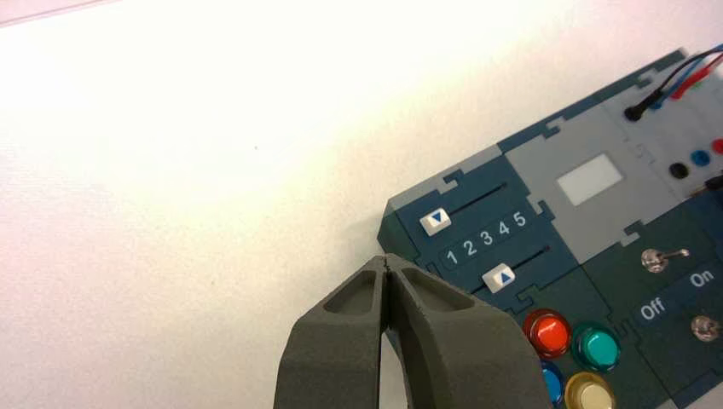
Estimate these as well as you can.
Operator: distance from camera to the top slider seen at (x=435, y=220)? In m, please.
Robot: Roughly 0.266 metres
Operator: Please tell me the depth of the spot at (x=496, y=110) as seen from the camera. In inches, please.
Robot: Roughly 15.7 inches
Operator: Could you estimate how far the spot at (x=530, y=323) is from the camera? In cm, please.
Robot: Roughly 25.1 centimetres
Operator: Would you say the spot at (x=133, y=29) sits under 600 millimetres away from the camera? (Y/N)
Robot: Y
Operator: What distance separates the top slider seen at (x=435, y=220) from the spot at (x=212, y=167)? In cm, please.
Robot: Roughly 23.6 centimetres
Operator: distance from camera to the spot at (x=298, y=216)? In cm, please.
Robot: Roughly 36.2 centimetres
